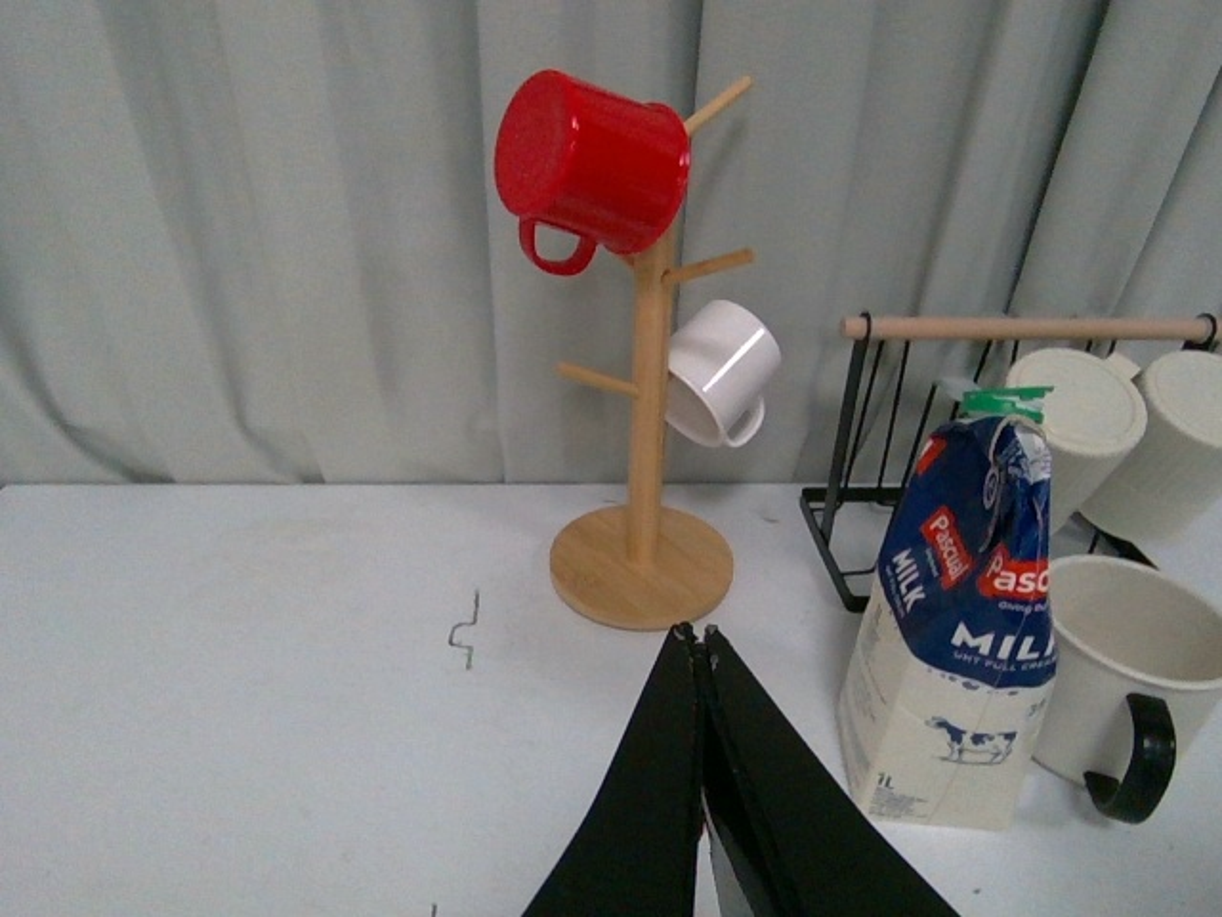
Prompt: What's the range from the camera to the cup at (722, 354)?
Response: 46.3 centimeters.

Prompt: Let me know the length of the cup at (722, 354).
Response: 9.1 centimeters.

